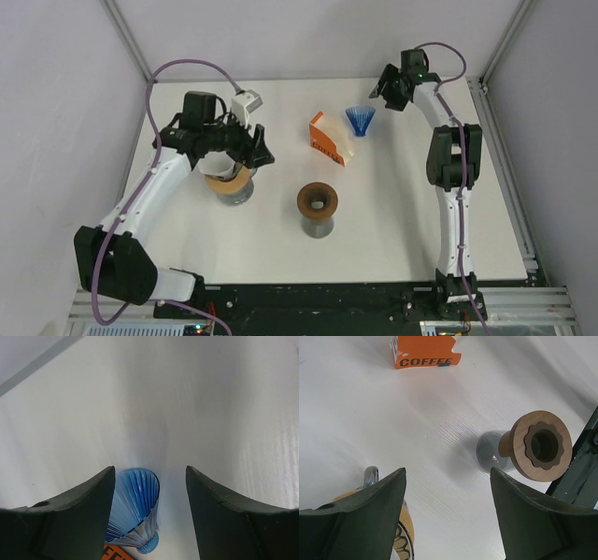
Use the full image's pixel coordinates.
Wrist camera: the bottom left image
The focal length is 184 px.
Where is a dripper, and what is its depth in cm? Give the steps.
Location: (133, 511)
Opposite edges: (131, 546), (143, 468)
Size in pixels = √((143 − 131)² + (546 − 468)²) = 79 px
True size ≈ 8.8 cm
Depth = focal length × true size ÷ size in pixels = 184 × 8.8 ÷ 79 = 20.5 cm
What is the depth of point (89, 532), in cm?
8.5
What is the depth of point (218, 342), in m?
0.149
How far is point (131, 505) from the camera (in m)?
0.219
